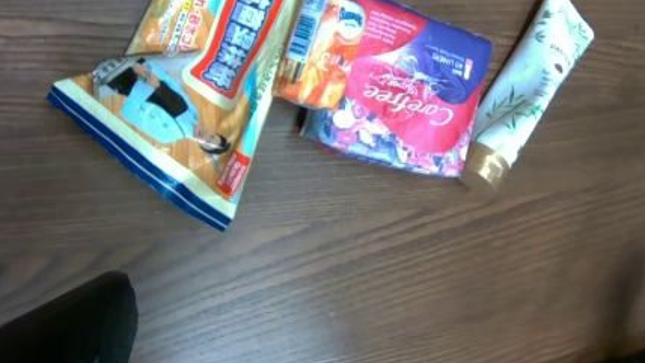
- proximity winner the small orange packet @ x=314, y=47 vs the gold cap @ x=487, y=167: The small orange packet.
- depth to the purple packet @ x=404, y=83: 15 inches.
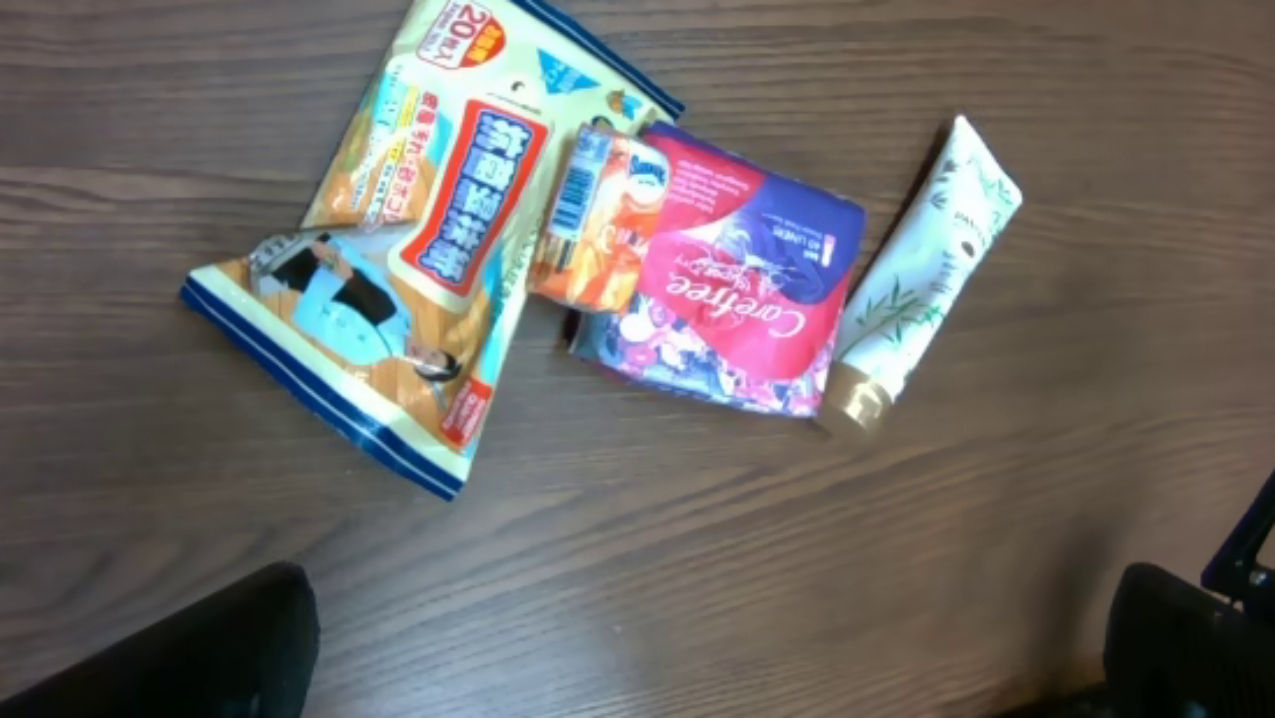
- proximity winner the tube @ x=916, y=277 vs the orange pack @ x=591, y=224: The orange pack.
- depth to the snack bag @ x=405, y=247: 13 inches.
